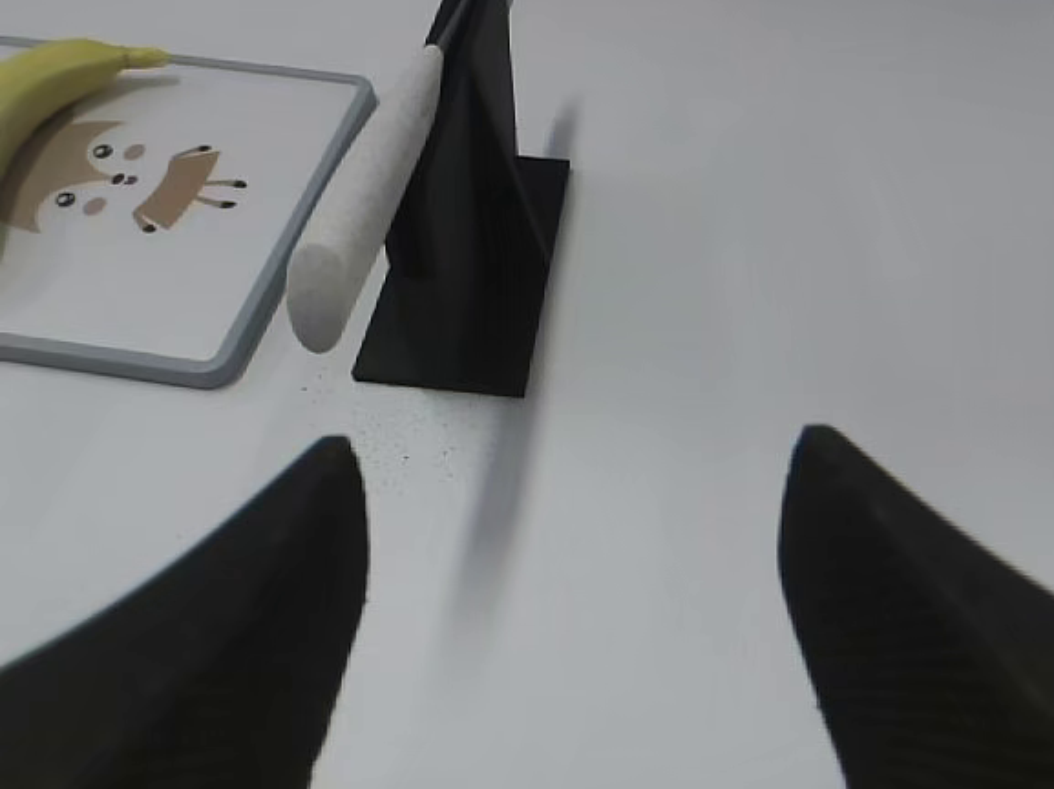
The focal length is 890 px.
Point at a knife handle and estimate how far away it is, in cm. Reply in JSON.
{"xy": [338, 245], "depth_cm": 25.6}
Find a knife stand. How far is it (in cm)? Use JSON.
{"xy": [472, 232], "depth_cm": 39.7}
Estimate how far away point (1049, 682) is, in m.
0.066
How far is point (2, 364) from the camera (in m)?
0.412
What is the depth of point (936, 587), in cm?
8.1
